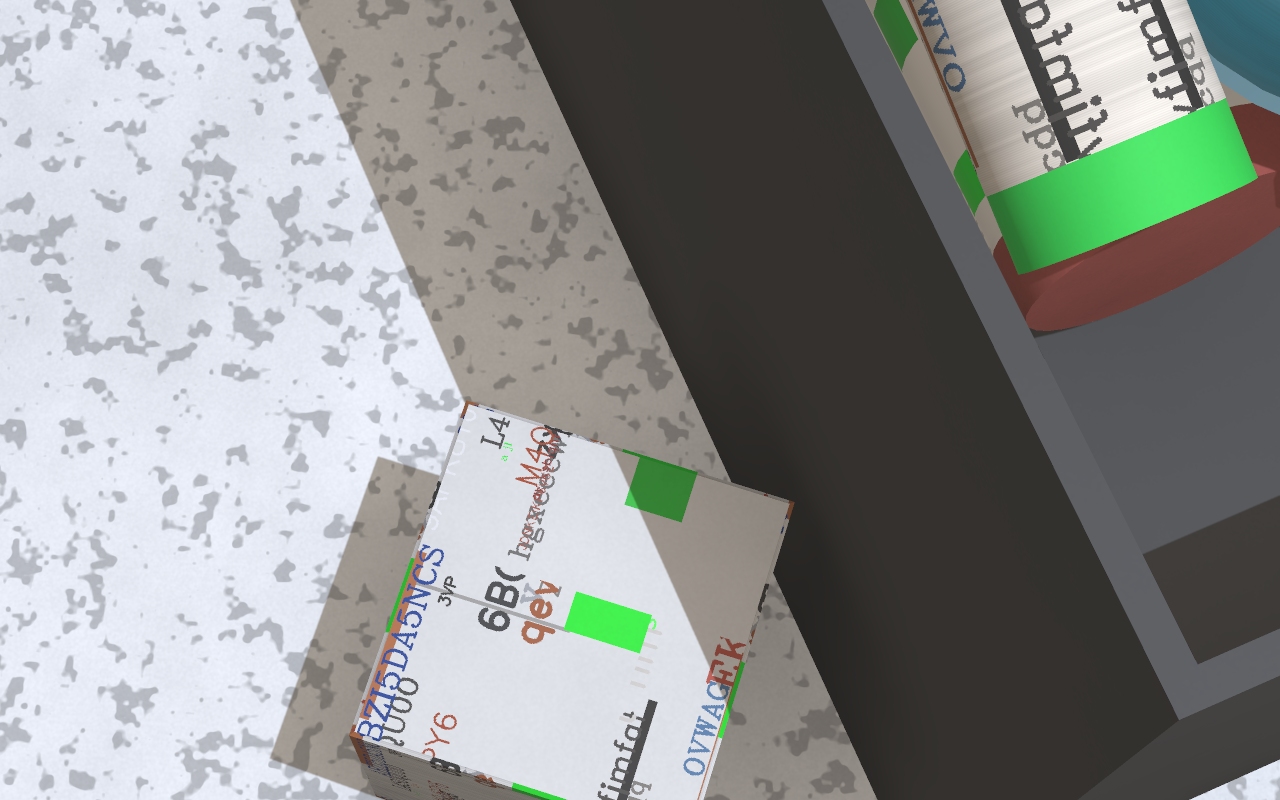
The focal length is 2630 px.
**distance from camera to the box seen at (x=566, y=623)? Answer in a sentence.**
The box seen at (x=566, y=623) sits 466mm from the camera.

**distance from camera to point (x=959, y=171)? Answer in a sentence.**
Point (x=959, y=171) sits 533mm from the camera.

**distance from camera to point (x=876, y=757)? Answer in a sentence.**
Point (x=876, y=757) sits 515mm from the camera.

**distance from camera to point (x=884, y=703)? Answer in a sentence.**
Point (x=884, y=703) sits 486mm from the camera.

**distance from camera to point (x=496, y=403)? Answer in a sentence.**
Point (x=496, y=403) sits 554mm from the camera.

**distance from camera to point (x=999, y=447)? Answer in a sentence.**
Point (x=999, y=447) sits 344mm from the camera.

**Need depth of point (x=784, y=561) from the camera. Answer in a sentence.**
The photo places point (x=784, y=561) at a depth of 527mm.

